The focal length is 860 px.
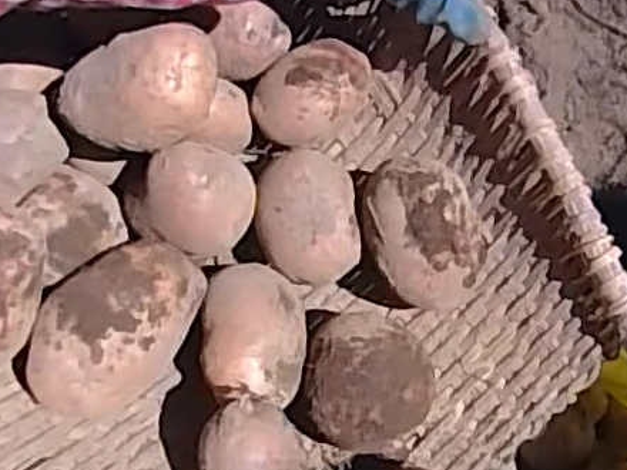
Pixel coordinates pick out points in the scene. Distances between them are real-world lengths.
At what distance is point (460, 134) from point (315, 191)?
10.5 cm

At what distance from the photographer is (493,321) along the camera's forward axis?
0.546 meters

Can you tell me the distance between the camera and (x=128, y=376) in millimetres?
489

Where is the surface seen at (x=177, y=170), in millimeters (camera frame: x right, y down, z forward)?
(-73, -36, 490)

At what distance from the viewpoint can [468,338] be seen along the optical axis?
0.553 meters

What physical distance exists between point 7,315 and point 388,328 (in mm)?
207

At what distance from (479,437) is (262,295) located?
0.537ft

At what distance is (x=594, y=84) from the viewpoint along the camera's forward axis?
1.463 metres

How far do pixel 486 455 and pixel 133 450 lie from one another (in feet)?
0.698

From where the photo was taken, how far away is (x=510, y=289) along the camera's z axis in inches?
21.30

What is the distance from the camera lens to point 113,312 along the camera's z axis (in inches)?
18.83

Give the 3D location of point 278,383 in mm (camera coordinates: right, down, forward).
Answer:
(-18, 87, 508)

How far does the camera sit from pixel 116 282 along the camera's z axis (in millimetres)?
485

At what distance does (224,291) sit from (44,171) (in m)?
0.124

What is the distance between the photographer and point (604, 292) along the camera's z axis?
0.492 meters

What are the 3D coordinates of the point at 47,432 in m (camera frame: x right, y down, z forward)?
(-0.146, 0.111, 0.503)

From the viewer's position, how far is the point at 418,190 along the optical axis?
19.59 inches

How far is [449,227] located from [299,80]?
0.436ft
